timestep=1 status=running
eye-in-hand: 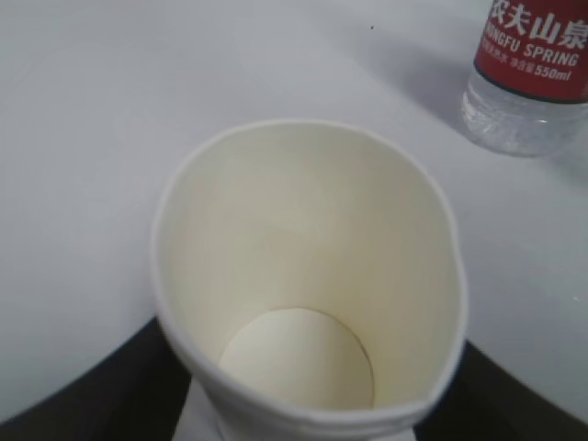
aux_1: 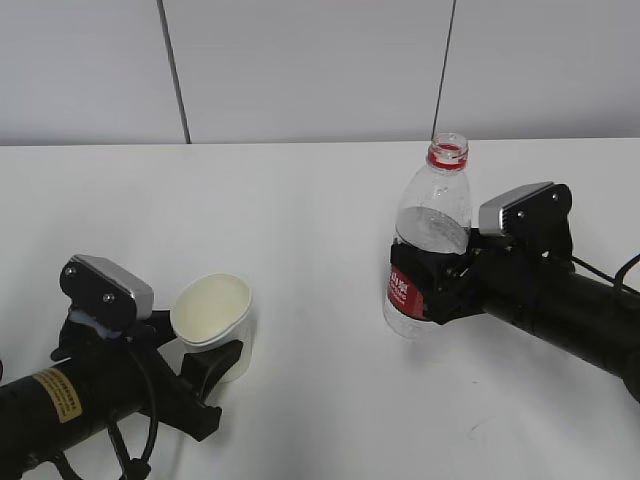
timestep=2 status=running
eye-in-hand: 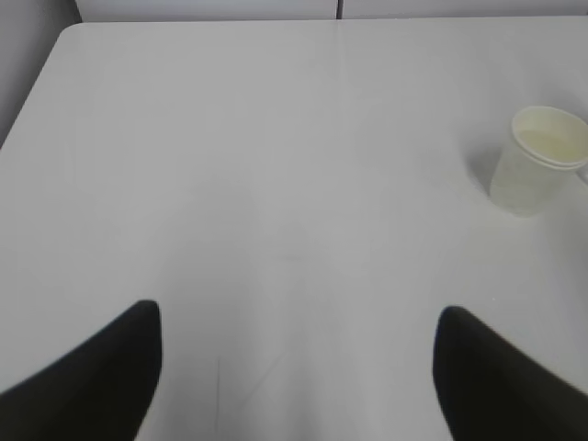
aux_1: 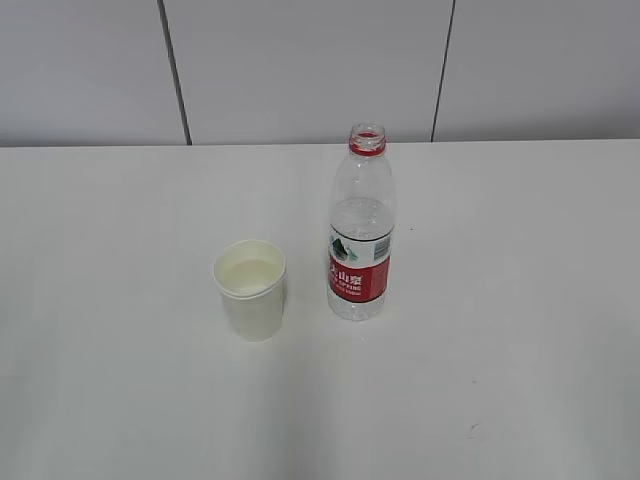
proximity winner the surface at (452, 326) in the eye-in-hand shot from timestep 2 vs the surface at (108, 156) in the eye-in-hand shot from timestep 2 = surface at (452, 326) in the eye-in-hand shot from timestep 2
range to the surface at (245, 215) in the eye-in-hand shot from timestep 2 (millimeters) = 438
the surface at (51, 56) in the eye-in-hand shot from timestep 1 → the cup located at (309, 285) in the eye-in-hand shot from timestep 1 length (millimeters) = 262
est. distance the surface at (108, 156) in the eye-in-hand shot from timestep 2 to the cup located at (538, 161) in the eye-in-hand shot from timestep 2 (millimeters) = 418
